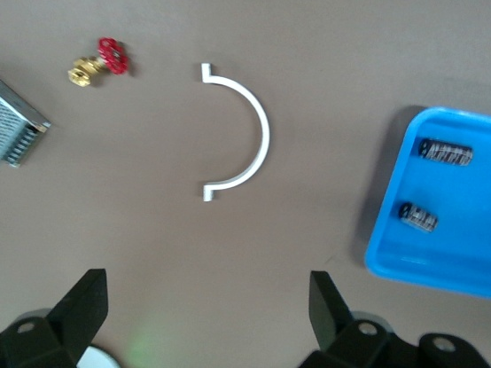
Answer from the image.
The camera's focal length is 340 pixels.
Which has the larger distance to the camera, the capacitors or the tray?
The tray.

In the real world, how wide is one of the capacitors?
1.2 inches.

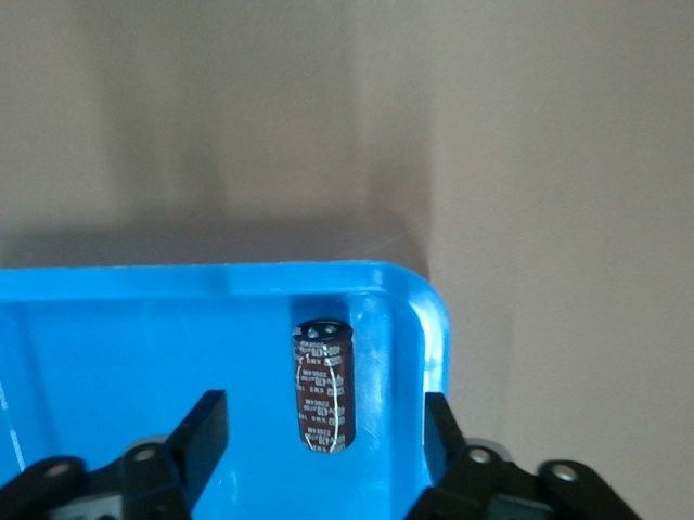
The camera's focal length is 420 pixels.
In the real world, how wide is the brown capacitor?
1.1 inches.

